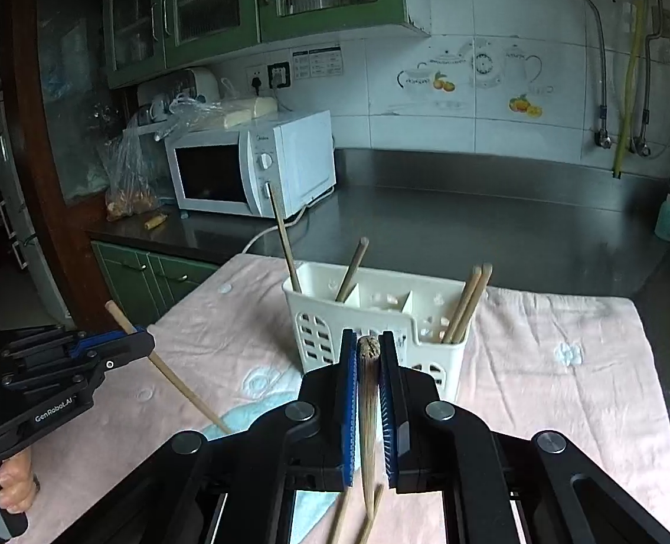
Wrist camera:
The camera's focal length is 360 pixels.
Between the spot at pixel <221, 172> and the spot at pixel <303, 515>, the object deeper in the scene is the spot at pixel <221, 172>.
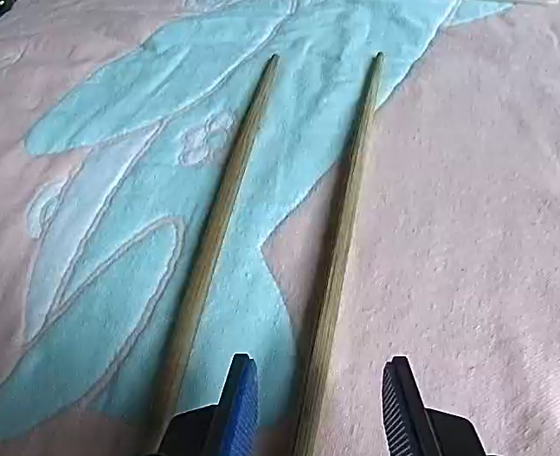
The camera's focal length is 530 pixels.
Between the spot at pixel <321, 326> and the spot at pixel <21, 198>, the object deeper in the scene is the spot at pixel <21, 198>.
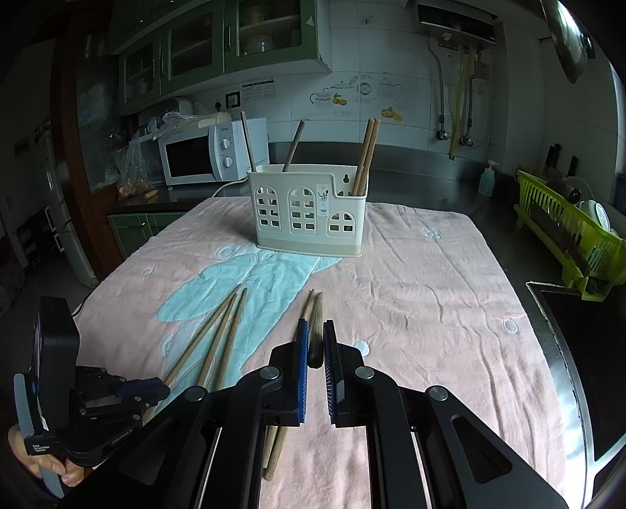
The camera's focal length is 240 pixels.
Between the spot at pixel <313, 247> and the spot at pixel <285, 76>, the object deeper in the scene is the spot at pixel <285, 76>.
